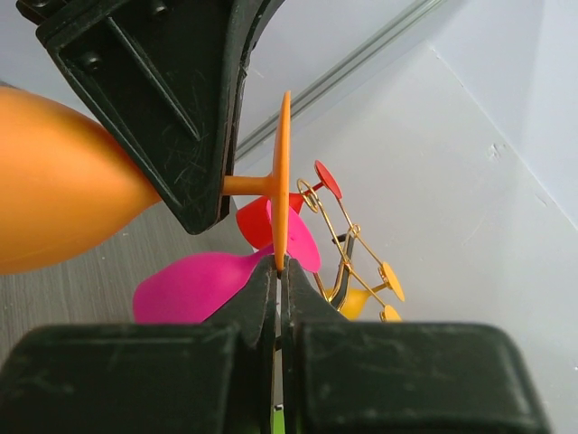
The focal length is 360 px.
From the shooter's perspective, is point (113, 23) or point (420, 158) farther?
point (420, 158)

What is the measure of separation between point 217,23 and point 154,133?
0.04 m

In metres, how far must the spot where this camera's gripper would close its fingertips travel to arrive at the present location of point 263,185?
0.03

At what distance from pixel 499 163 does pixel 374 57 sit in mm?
376

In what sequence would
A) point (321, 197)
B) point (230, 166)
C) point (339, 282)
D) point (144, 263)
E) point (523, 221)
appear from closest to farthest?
1. point (230, 166)
2. point (339, 282)
3. point (144, 263)
4. point (523, 221)
5. point (321, 197)

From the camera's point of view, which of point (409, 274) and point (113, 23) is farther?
point (409, 274)

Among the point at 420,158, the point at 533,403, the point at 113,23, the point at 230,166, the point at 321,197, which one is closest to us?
the point at 533,403

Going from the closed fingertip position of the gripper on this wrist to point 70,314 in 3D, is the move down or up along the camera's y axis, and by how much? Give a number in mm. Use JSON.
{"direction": "down", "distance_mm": 94}

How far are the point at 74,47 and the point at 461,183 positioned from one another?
2.373 feet

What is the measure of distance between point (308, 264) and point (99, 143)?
199 mm

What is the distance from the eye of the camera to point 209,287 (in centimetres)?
31.4

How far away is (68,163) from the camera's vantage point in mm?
124

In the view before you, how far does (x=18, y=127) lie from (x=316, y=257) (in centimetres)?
24.5

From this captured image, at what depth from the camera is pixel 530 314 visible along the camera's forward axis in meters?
0.61

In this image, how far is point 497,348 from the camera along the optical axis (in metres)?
0.03

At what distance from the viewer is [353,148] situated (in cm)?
82.9

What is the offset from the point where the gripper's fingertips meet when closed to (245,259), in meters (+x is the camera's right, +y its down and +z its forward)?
(-0.034, 0.018, 0.178)

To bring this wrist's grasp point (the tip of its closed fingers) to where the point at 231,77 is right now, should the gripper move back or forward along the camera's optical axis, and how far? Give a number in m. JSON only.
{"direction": "back", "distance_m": 0.021}

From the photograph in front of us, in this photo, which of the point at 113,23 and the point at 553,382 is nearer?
the point at 113,23

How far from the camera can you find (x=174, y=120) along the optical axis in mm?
131

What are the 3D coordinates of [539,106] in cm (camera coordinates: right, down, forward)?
(48.3, -21.7, 66.4)

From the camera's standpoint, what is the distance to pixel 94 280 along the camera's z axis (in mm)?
474

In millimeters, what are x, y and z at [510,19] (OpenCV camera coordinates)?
(461, -410, 714)

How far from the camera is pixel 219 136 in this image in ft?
0.43

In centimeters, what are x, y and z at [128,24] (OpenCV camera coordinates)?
(-5.3, -6.7, 12.0)

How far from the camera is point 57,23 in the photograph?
11.4 centimetres

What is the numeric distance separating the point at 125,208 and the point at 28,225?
32 mm
